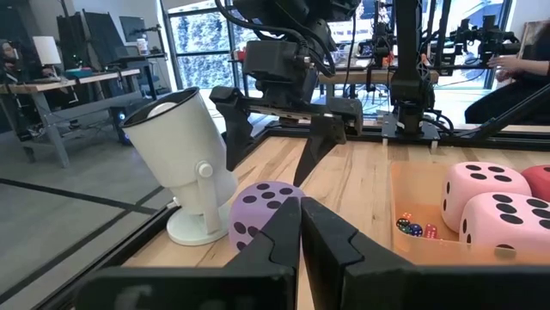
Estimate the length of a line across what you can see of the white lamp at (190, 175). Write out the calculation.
Actual size ≈ 21.2 cm
Opposite edges: (158, 100), (218, 239)
Size in the image = √((218 − 158)² + (239 − 100)²) = 151 px
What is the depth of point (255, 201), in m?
0.33
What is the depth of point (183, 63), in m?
5.18
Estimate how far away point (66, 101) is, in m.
3.01
